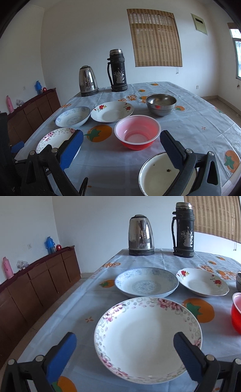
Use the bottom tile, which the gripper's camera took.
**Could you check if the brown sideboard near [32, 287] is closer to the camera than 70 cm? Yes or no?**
no

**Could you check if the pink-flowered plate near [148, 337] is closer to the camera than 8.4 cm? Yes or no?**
no

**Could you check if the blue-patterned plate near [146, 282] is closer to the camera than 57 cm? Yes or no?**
yes

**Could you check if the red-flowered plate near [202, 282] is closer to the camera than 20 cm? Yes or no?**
no

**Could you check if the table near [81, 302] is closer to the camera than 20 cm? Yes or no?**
no

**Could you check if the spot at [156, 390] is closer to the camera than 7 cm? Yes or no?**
no

